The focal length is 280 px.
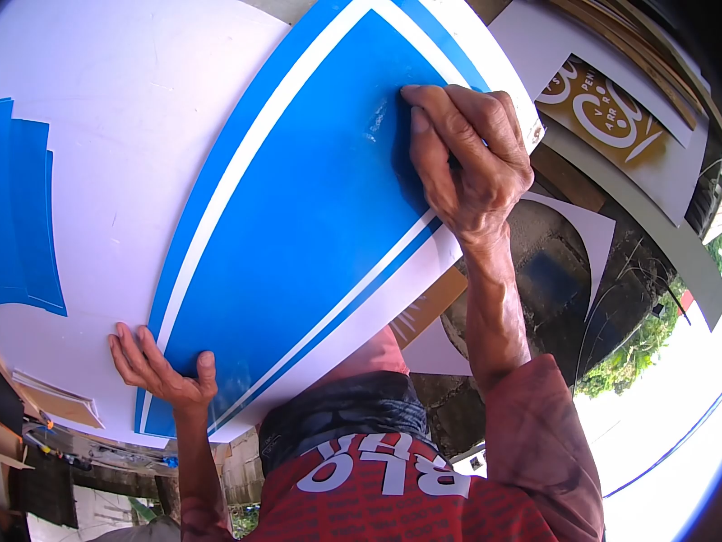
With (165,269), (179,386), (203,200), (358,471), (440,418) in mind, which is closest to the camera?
(203,200)

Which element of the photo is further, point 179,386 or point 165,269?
point 179,386

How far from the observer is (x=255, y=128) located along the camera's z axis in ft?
0.461

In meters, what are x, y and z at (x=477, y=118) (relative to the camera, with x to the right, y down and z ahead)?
(0.068, -0.086, 0.130)

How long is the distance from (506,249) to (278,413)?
18.52 inches

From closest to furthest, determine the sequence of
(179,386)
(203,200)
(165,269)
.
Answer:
(203,200) < (165,269) < (179,386)

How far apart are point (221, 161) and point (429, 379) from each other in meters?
1.008

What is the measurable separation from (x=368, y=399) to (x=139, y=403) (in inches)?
16.48

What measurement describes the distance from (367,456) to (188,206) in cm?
26.9

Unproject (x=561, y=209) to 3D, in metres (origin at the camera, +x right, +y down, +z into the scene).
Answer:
(0.681, -0.209, 0.739)

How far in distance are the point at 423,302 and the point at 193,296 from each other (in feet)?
3.008

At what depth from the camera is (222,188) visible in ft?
0.522

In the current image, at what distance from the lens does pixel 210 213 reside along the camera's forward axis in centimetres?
16.8

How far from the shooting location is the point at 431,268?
0.307 metres

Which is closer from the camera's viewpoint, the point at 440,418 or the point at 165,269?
the point at 165,269

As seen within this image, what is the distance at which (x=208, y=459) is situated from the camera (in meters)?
0.291

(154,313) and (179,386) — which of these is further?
(179,386)

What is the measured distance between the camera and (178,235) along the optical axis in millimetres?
168

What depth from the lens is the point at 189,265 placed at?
0.190m

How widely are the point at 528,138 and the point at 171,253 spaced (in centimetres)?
34.4

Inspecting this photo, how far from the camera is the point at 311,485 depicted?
19.7 cm

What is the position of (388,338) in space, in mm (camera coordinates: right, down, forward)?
(57, 135, 545)

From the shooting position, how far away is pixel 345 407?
1.367ft
